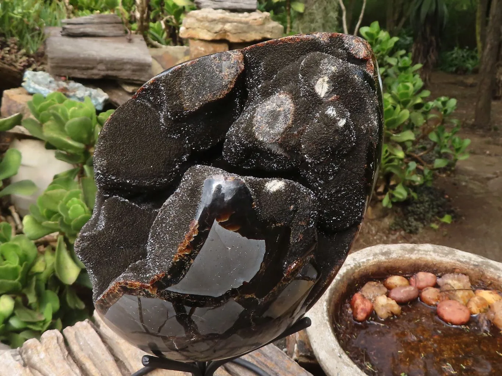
<question>Ranking the tan pebble near column 453, row 312 and the weathered wooden plank near column 97, row 57 by distance from the camera, which comes out farther?</question>
<answer>the weathered wooden plank</answer>
<question>Could you check if the green leafy shrub near column 411, row 124 is closer to the camera than 78 centimetres? Answer yes or no.</question>
<answer>no</answer>
<question>Which one is farther, camera-wise: pixel column 110, row 171 or pixel column 19, row 320?</question>
<answer>pixel column 19, row 320</answer>
<question>Give me the depth of pixel column 340, row 283. [centimeters]</question>
<answer>87.0 centimetres</answer>
